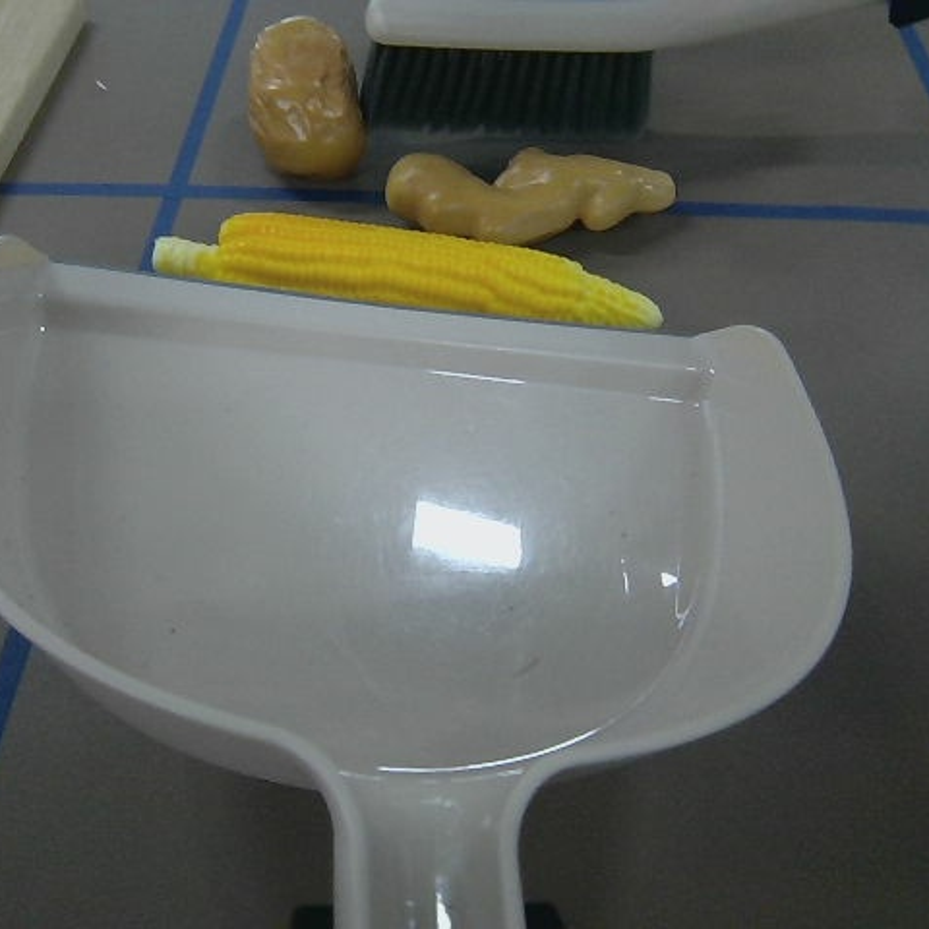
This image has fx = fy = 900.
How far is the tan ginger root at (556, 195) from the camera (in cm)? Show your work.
Real span ~ 13.3 cm
Endpoints: (386, 195), (674, 195)
Apparent span = 674 - 386 = 288 px
Distance = focal length * real span / apparent span = 900 * 13.3 / 288 = 41.6 cm
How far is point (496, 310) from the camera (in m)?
0.344
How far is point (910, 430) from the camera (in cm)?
35.2
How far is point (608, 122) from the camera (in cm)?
46.8
